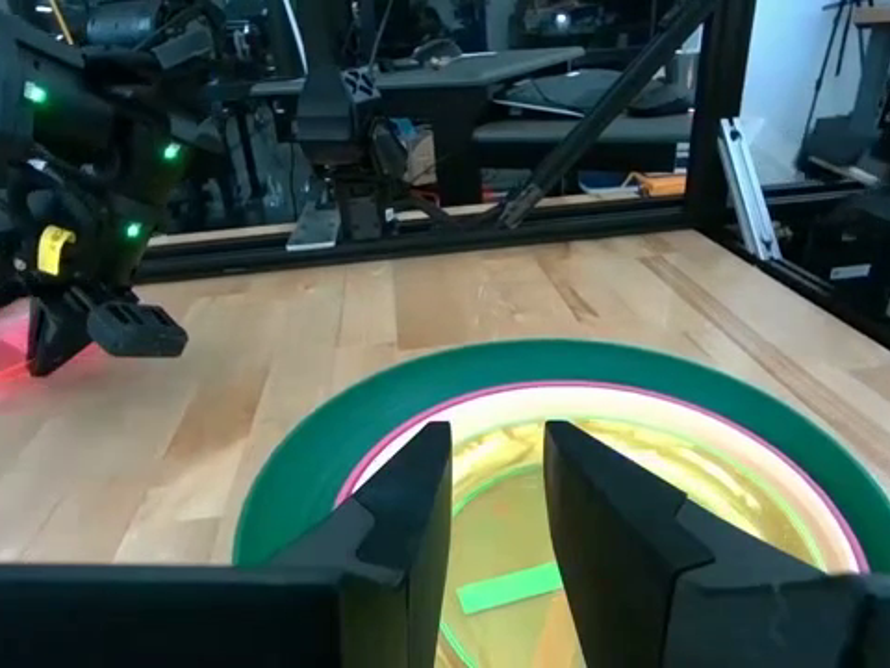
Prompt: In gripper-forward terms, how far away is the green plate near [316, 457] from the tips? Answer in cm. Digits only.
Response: 14.9

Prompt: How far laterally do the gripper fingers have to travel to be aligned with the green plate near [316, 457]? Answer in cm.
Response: 6.8 to the left

